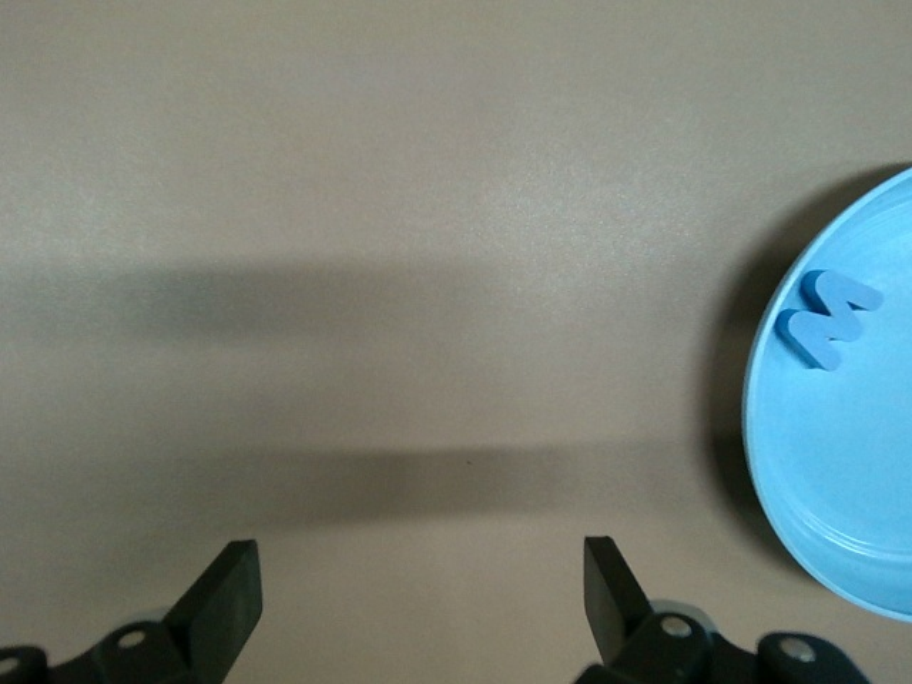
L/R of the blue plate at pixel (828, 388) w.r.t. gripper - right
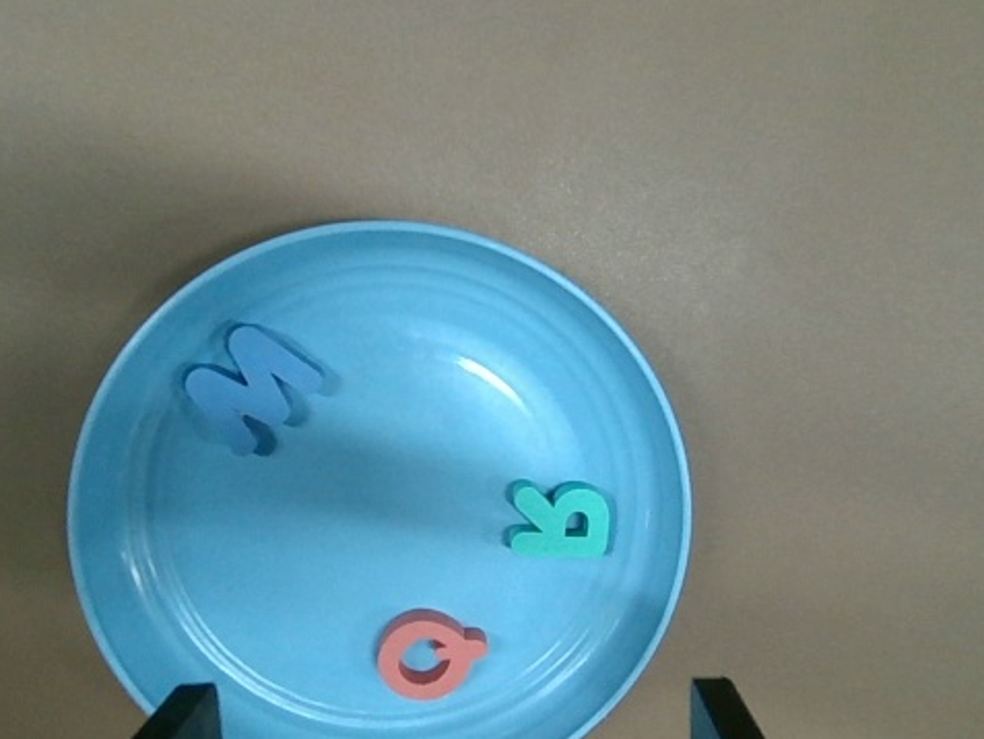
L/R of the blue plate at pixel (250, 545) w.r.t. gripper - left
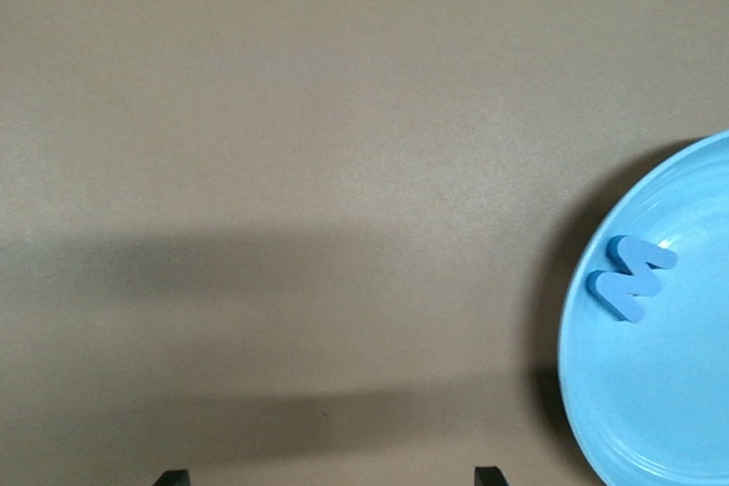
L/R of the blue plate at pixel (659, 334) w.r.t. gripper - right
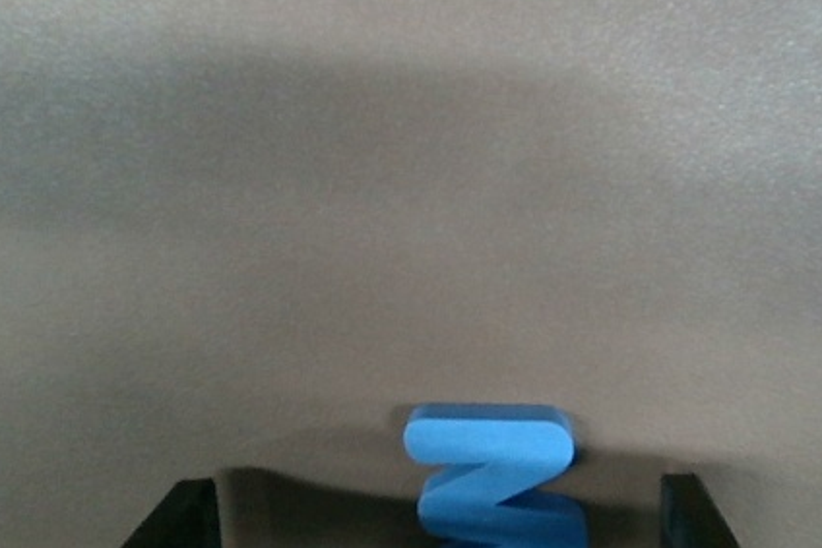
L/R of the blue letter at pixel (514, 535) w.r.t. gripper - right
